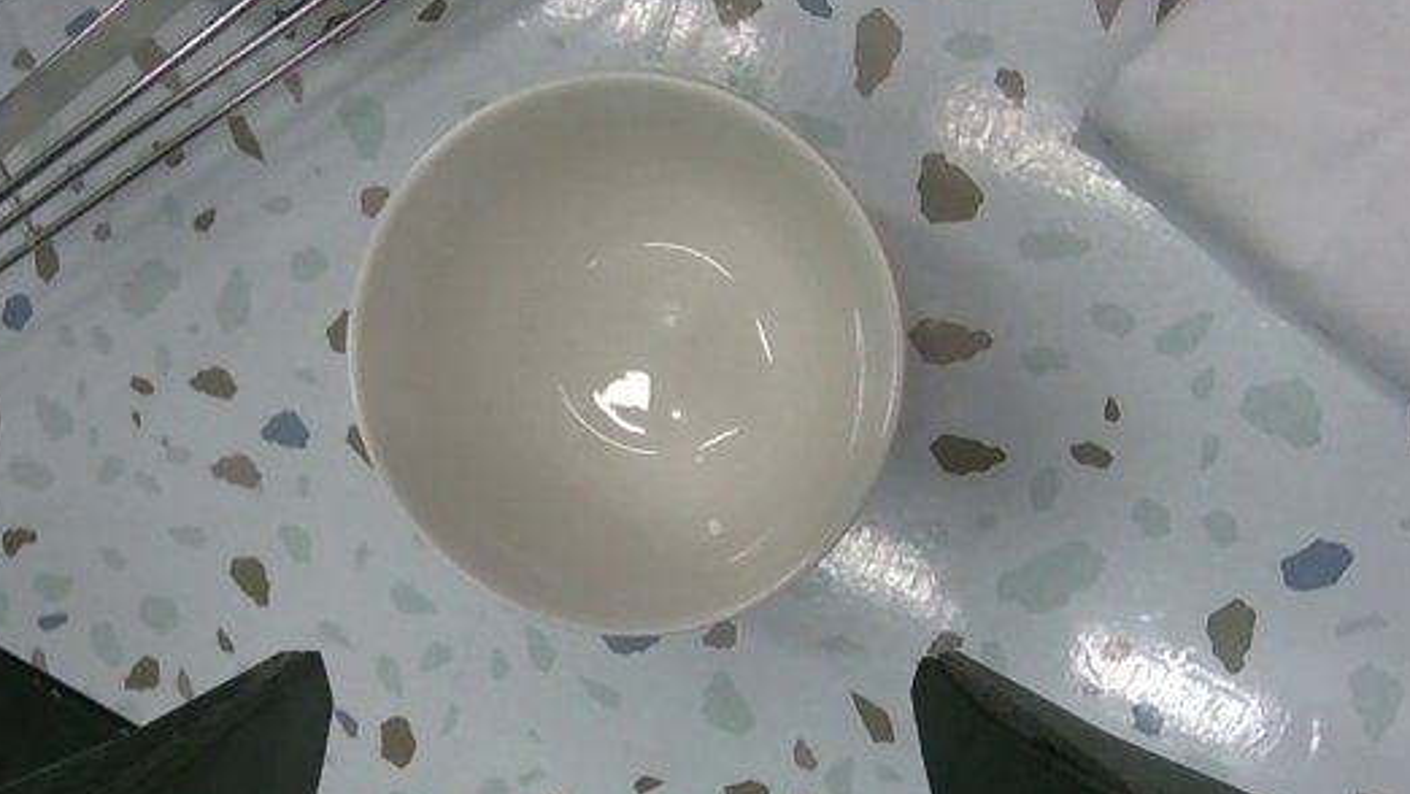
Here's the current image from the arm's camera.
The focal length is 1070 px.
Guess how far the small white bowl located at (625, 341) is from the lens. Close to 277 millimeters.
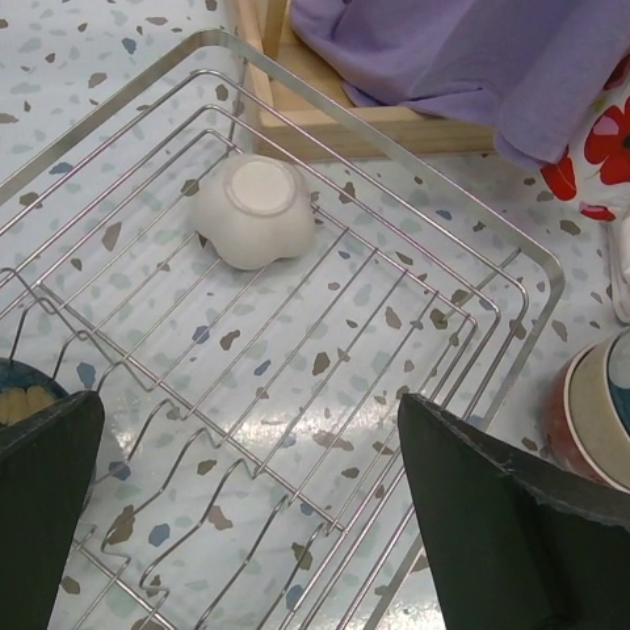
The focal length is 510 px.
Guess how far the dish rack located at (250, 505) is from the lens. Close to 356 millimeters.
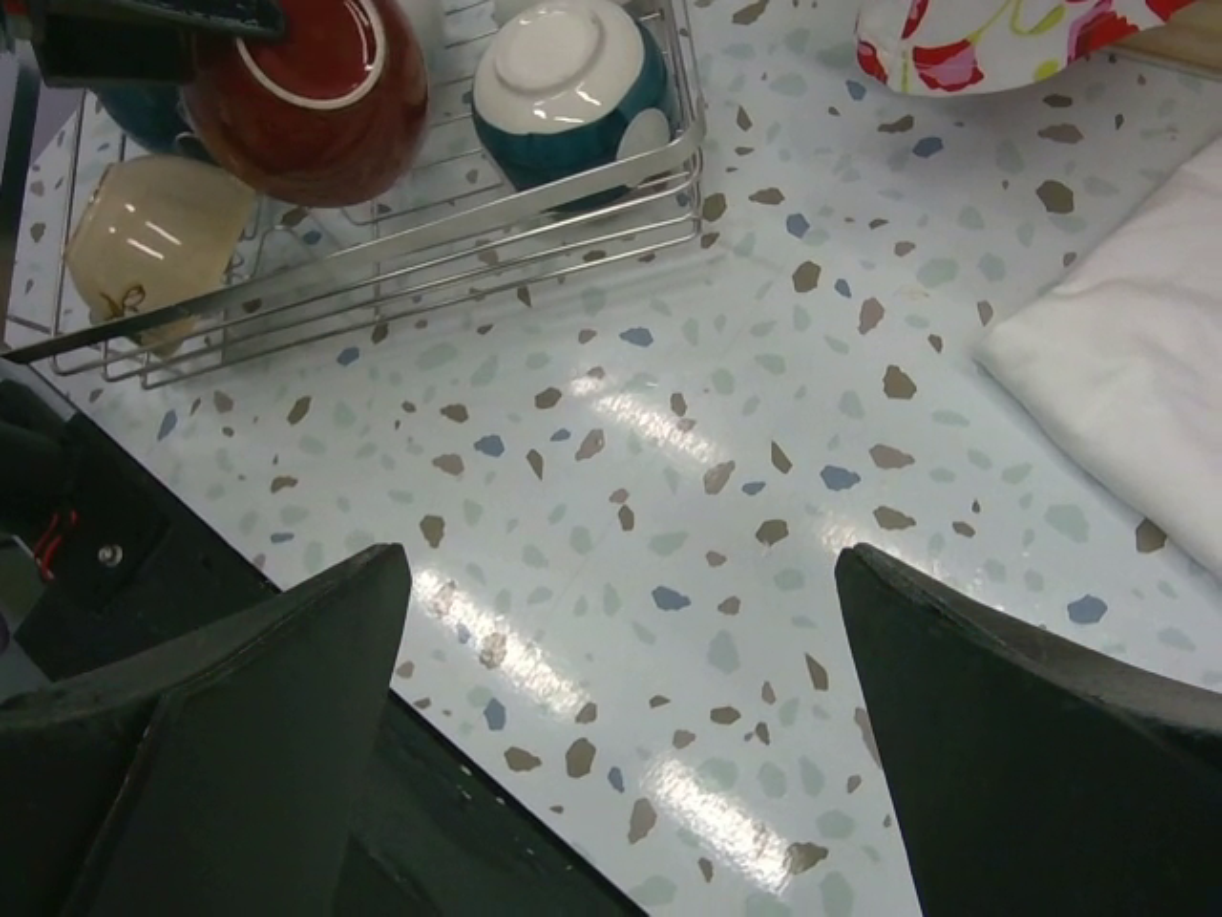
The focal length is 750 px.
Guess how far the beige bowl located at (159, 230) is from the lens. Close to 385 millimeters.
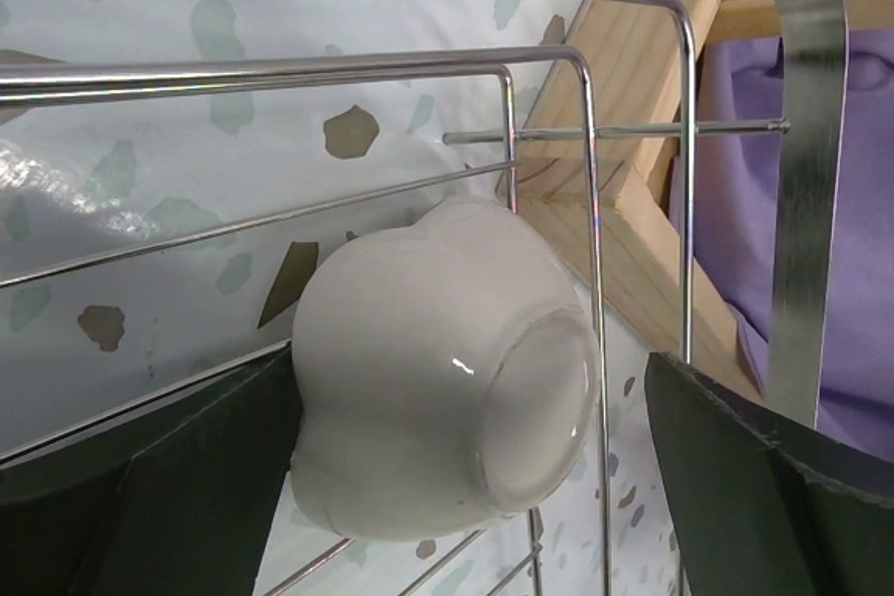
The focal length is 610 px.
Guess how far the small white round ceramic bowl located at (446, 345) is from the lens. Close to 131 millimeters.
